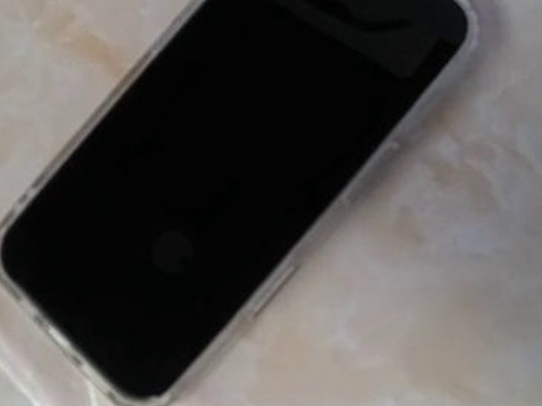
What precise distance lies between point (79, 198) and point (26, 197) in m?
0.020

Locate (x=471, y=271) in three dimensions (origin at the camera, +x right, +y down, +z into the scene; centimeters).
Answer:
(5.5, 1.9, 20.7)

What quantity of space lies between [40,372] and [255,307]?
0.231 feet

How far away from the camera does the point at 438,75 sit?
0.206 meters

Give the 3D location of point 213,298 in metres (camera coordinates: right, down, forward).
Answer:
(-0.016, 0.026, 0.206)

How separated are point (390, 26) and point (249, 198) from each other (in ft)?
0.208

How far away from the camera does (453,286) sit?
208 mm

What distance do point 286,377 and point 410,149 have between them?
0.239 ft

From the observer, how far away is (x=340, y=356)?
0.686 ft

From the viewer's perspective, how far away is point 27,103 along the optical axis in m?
0.236

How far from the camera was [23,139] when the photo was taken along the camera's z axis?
234mm

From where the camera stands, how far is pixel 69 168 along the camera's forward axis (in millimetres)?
221

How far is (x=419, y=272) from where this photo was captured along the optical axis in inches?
8.25

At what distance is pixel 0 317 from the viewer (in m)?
0.225

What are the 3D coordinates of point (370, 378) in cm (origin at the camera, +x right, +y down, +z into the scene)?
(2.7, 4.8, 20.7)

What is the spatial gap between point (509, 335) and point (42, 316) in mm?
132

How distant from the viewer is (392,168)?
8.47 inches

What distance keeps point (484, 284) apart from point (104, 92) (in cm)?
12.7
